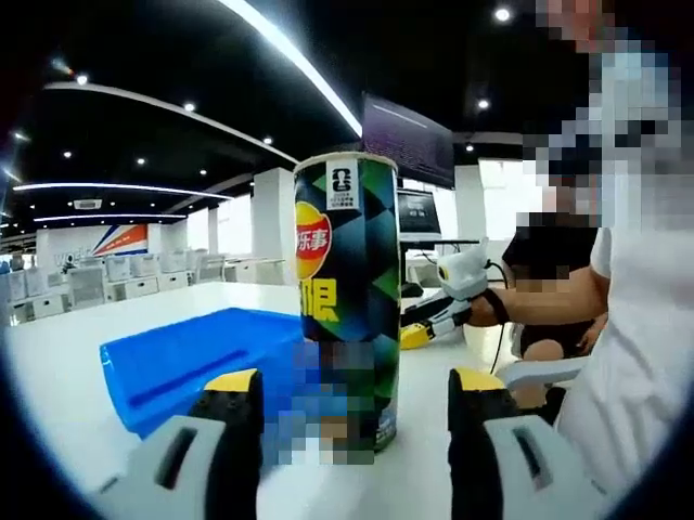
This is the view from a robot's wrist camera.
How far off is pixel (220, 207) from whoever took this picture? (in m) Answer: Approx. 5.46 m.
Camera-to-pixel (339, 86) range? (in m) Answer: Approx. 2.18 m.
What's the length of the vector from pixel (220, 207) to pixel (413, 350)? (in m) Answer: Approx. 6.65 m.
